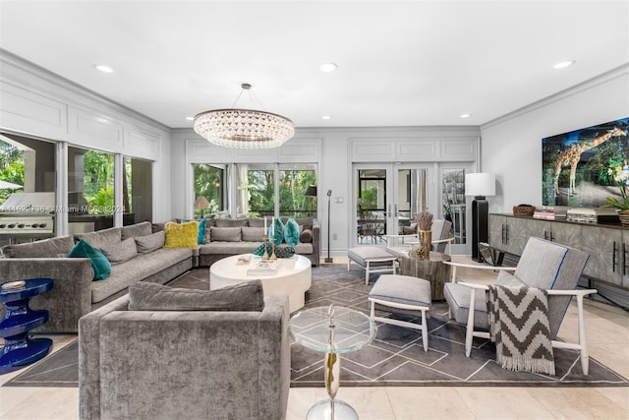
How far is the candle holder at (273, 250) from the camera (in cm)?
357.6
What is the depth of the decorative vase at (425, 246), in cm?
349.4
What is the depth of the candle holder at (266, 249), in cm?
352.3
